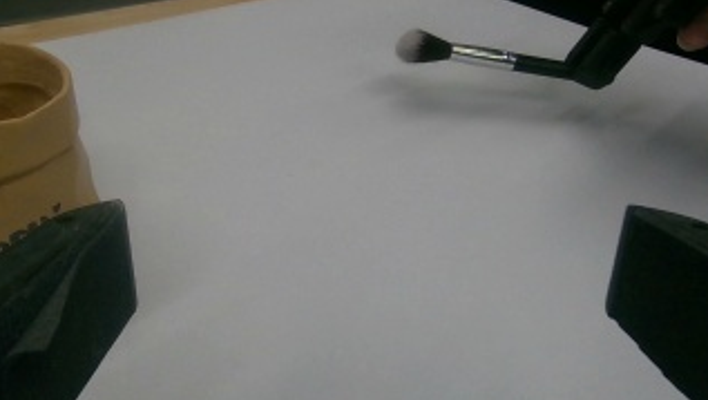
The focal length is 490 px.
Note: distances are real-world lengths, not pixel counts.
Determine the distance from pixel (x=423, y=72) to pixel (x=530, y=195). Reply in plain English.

Straight-line distance, pixel (x=423, y=72) to pixel (x=530, y=195): 16 cm.

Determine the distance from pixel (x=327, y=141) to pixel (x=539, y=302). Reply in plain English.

Straight-line distance, pixel (x=327, y=141) to pixel (x=539, y=302): 15 cm.

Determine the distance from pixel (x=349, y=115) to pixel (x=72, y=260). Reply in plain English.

Straight-line distance, pixel (x=349, y=115) to pixel (x=72, y=260): 26 cm.

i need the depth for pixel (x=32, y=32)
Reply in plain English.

The picture puts pixel (x=32, y=32) at a depth of 39 cm.

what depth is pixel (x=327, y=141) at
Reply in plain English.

From the viewpoint of this photo, pixel (x=327, y=141) is 29 cm away.

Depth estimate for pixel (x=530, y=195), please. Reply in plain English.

The range from the camera to pixel (x=530, y=195) is 28 cm.

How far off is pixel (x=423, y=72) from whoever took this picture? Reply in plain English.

Pixel (x=423, y=72) has a depth from the camera of 39 cm.

